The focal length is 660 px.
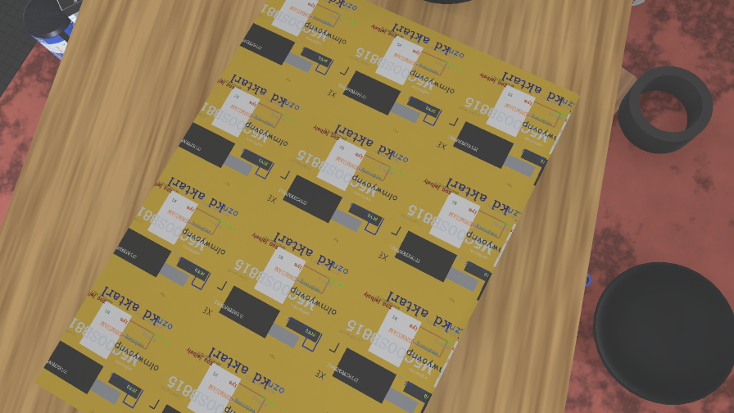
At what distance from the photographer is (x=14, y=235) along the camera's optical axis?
0.34 m

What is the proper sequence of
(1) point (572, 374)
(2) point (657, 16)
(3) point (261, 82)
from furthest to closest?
(2) point (657, 16), (1) point (572, 374), (3) point (261, 82)

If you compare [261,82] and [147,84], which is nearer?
[261,82]

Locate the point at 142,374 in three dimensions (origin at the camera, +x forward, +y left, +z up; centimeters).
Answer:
(29.5, 10.0, -7.5)

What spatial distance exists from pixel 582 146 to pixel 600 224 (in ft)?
1.83

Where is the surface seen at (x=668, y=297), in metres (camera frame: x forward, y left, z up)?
(0.813, -0.369, -0.112)

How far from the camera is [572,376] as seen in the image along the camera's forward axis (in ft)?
2.64

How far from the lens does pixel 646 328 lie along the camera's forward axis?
31.81 inches

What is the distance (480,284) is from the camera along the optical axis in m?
0.29

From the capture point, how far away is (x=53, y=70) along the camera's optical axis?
95.9 cm

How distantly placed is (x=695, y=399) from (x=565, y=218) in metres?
0.56

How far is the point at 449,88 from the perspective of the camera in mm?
315

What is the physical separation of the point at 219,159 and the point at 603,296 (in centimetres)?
60.1

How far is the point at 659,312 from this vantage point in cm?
81.1

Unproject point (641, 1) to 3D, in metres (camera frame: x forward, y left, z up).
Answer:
(0.898, -0.371, 0.278)

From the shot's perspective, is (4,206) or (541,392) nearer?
(541,392)

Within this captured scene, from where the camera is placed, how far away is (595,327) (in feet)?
2.56

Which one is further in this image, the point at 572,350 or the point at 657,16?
the point at 657,16

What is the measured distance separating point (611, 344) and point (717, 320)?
0.410 ft

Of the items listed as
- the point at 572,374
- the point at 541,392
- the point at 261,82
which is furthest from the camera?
the point at 572,374

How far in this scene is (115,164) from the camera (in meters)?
0.34

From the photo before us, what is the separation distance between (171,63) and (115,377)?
0.16 meters

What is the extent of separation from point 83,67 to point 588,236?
0.908 ft
